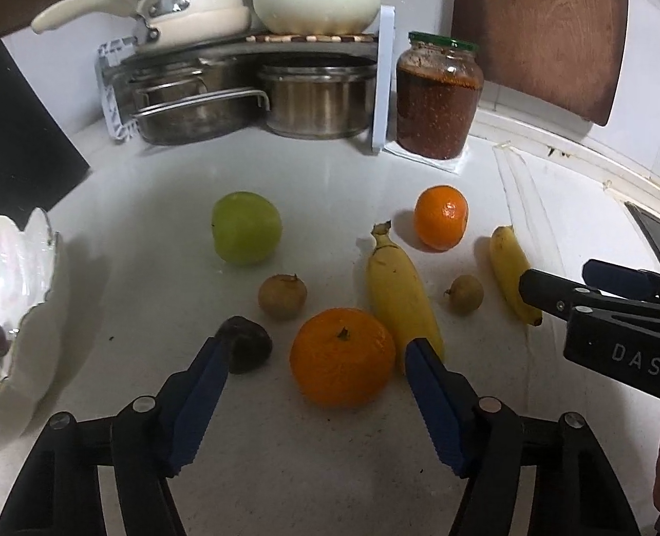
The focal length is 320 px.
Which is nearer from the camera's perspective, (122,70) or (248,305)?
(248,305)

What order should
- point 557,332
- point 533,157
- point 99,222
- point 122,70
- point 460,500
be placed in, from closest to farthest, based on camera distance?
point 460,500 < point 557,332 < point 99,222 < point 122,70 < point 533,157

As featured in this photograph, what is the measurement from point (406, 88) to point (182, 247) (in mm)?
279

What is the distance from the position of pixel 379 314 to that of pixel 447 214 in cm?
8.8

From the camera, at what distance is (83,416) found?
0.397 ft

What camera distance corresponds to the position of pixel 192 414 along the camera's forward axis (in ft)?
0.23

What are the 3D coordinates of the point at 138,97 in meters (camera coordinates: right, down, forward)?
(-0.250, -0.224, 0.316)

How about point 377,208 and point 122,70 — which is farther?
point 122,70

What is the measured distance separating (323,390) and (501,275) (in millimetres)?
144

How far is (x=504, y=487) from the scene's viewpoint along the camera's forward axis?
44 mm

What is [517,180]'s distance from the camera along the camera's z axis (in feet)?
1.07

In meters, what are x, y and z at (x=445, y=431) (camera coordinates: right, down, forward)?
(0.031, 0.044, 0.073)

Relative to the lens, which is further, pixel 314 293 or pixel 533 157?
pixel 533 157

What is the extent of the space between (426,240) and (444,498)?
6.52 inches

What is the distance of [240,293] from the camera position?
0.19 metres

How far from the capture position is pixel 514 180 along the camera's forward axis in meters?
0.33

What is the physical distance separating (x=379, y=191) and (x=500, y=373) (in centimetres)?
19.2

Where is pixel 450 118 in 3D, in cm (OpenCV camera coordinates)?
(13.3, -16.2, 29.9)

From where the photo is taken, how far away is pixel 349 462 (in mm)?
123

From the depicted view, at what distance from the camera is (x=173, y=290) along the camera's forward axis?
7.55 inches

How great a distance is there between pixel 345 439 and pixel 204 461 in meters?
0.07

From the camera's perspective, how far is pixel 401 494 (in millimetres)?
112

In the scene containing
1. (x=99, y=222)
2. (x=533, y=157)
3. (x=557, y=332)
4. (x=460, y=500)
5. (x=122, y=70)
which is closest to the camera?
(x=460, y=500)
